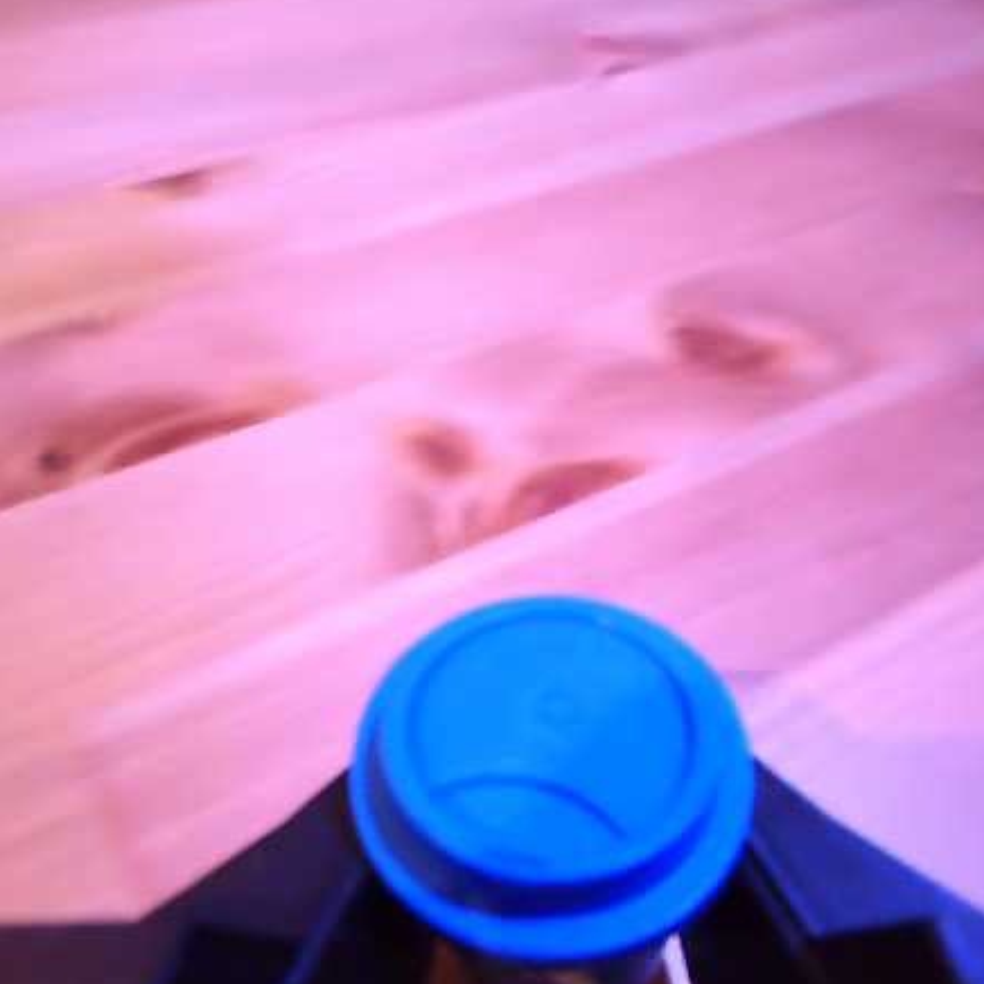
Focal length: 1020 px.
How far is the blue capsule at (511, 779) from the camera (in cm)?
8.9
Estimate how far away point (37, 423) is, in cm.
19.1
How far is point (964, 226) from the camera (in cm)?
25.7
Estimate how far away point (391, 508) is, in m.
0.181
